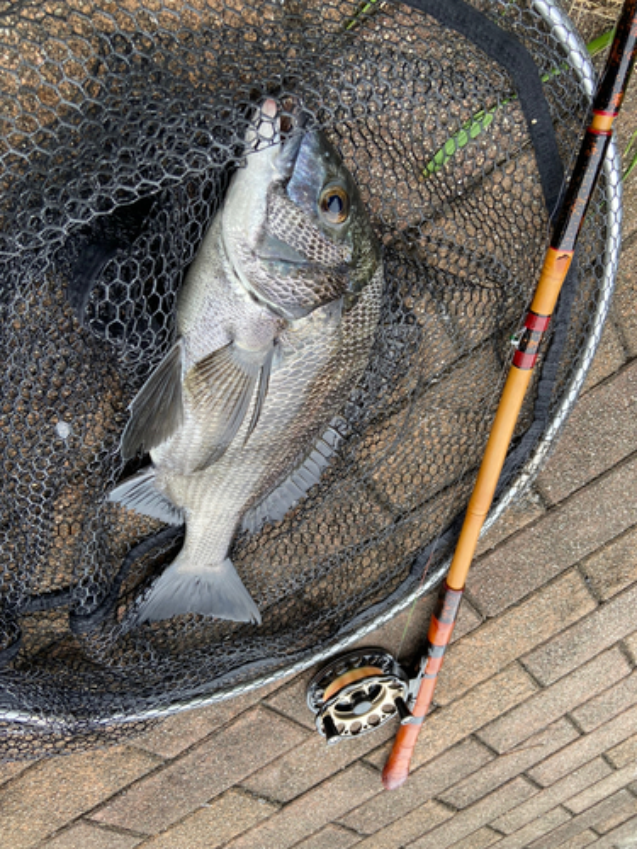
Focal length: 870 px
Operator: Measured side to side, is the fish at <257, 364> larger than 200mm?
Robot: nope
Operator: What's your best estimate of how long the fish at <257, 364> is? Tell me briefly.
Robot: Approximately 400mm.
